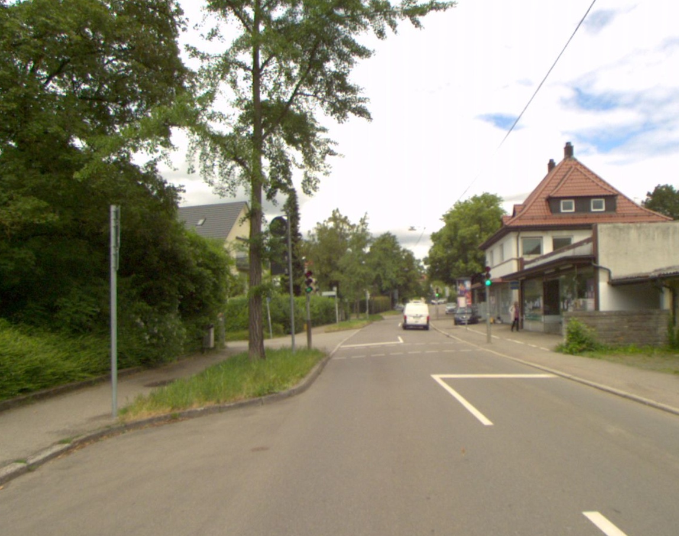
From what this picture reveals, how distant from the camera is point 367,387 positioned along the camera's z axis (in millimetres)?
11285

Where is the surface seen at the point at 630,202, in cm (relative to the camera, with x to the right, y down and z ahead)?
(1965, -433, 3536)

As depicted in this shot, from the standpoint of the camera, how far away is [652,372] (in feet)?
38.5

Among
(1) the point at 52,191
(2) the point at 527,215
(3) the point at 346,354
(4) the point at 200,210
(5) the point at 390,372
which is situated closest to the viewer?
(1) the point at 52,191

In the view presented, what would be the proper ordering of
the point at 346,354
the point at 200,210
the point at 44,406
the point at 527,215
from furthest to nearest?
the point at 200,210 → the point at 527,215 → the point at 346,354 → the point at 44,406

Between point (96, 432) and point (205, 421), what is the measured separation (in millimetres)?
1520

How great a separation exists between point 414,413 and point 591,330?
10.4 metres

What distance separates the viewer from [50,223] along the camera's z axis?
11.3 metres

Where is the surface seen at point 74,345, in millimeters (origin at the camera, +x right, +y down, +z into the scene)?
(-5883, 1784, 12411)

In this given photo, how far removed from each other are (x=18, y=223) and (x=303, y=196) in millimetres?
5720

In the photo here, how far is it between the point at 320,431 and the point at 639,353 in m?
12.4

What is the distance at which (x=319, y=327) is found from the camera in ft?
146

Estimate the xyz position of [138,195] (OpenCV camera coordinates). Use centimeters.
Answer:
(-436, -154, 1235)

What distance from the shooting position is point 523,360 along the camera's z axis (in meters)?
15.4

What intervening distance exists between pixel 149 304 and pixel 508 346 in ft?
42.8

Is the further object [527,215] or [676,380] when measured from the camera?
[527,215]

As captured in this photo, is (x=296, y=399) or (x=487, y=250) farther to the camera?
(x=487, y=250)

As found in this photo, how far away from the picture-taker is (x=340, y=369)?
15.0m

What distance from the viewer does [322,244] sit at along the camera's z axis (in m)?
62.7

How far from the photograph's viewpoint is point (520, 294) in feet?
115

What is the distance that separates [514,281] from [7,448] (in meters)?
30.0

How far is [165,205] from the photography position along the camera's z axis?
46.7 feet

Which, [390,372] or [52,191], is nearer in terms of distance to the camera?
[52,191]
